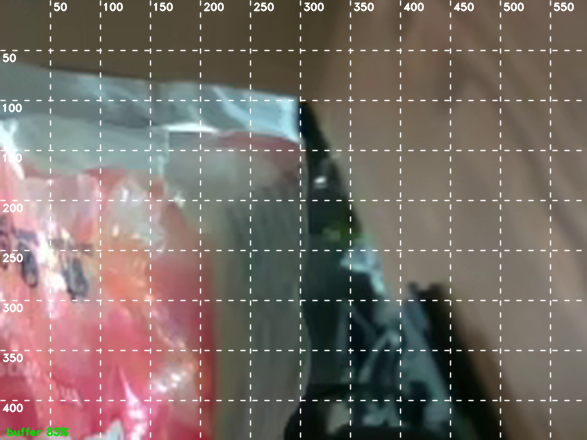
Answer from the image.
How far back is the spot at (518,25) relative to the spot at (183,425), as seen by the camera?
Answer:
Estimated 0.431 m.
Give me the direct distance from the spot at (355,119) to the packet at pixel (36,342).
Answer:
That's roughly 0.715 m.
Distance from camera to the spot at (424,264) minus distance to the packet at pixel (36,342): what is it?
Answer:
0.515 m, approximately.
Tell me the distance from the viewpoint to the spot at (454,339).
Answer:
It's about 0.543 m away.
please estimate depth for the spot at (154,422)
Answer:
Somewhere near 0.082 m.
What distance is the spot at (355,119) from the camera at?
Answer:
Estimated at 0.794 m.
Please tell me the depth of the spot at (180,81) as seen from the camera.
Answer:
Somewhere near 0.908 m.
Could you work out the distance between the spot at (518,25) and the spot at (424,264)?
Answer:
I get 0.169 m.
